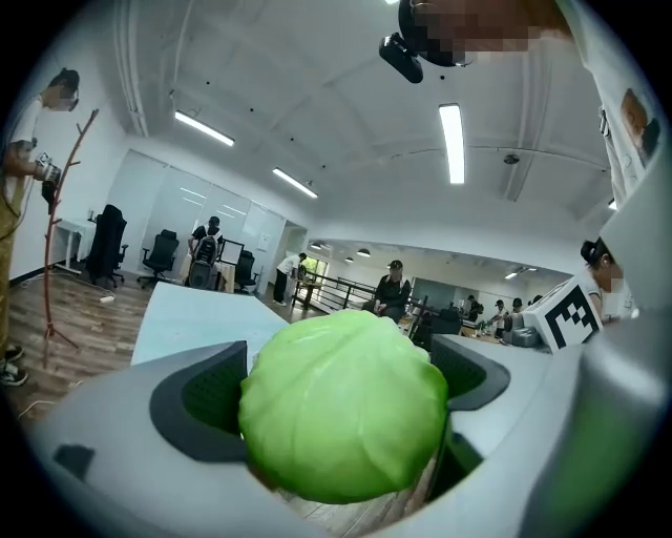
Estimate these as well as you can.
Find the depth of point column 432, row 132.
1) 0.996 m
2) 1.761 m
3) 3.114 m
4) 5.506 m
2
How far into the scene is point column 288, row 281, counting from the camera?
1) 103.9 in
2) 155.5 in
2
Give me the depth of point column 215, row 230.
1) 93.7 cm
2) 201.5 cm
2
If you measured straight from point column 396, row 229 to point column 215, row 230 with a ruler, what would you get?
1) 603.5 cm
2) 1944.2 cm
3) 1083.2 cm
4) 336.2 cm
4
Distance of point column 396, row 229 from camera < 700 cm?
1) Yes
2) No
1
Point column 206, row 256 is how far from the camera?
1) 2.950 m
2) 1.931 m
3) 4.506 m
2
